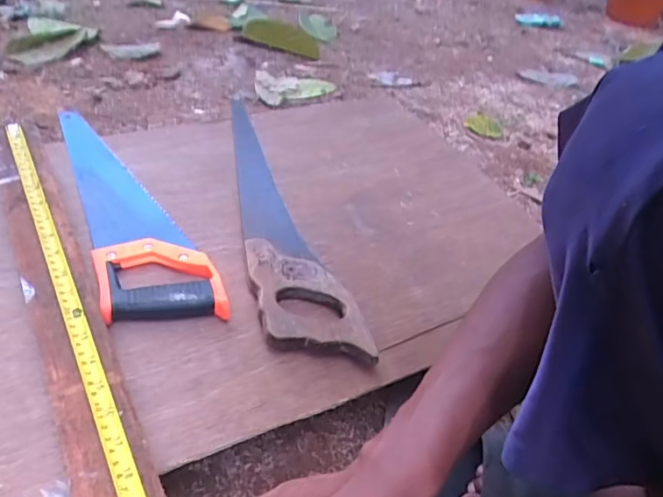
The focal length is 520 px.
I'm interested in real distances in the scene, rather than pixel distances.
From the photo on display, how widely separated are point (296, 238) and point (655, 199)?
1.446 feet

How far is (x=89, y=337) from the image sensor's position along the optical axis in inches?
16.90

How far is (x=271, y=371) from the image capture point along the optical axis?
1.600ft

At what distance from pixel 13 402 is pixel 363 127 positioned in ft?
2.04

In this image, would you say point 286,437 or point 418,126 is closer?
point 286,437

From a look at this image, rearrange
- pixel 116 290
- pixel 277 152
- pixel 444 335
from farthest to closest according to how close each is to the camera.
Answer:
pixel 277 152, pixel 444 335, pixel 116 290

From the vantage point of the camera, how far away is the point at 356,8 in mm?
1634

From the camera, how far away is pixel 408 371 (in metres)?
0.53

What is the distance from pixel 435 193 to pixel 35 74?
870 millimetres

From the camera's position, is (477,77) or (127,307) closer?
(127,307)

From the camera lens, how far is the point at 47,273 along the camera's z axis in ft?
1.53

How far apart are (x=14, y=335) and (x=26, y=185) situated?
0.561 ft

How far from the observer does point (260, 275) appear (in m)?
0.54

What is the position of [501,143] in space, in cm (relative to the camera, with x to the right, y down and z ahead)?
(33.5, -20.9, 106.9)

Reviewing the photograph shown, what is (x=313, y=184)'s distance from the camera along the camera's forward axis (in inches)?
27.82

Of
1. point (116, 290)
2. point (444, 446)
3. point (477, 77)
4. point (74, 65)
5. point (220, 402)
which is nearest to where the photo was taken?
point (444, 446)

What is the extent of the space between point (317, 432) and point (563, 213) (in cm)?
36.5

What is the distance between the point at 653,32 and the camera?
1.81 metres

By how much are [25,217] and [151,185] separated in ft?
0.55

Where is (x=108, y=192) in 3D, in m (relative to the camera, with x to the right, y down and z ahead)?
(-0.283, -0.072, 0.641)

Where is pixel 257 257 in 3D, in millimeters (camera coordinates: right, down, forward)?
(-81, 10, 561)

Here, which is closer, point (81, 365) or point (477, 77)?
point (81, 365)

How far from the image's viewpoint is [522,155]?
1039 millimetres
